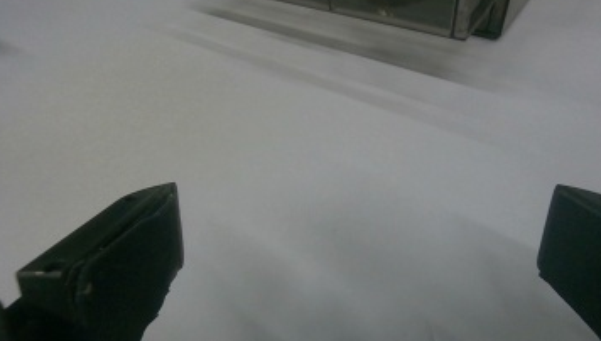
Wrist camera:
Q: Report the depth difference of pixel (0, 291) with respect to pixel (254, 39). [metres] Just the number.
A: -0.12
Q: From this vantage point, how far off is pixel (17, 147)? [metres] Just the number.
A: 0.22
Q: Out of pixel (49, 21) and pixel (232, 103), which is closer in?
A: pixel (232, 103)
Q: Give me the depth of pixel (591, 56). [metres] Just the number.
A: 0.20
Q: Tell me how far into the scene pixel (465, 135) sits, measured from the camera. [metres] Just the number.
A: 0.17
